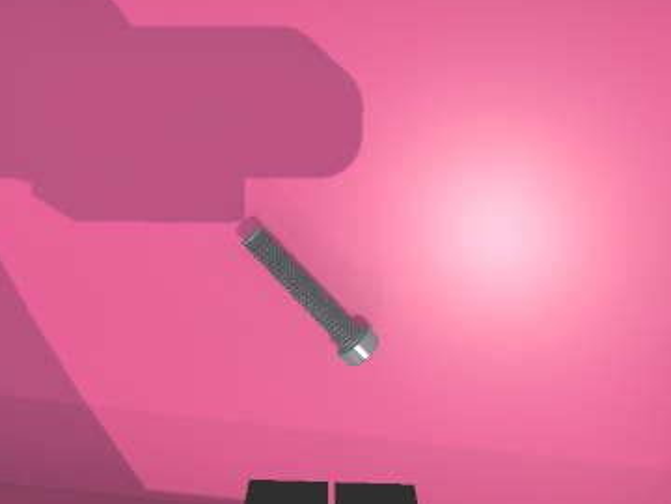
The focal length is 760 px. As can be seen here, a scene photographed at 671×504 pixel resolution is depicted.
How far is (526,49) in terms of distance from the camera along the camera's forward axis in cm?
20.8

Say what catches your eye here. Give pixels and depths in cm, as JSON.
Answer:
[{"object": "bolt", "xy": [314, 299], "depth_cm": 21.5}, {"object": "tray", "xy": [390, 133], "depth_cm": 21.3}]

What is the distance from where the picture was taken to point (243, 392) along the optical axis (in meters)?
0.232

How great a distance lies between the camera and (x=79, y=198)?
21.5 centimetres

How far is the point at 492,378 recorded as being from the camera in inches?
9.19

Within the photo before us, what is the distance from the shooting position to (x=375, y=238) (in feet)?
0.723

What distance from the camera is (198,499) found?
0.242 m

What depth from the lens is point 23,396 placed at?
0.756 ft
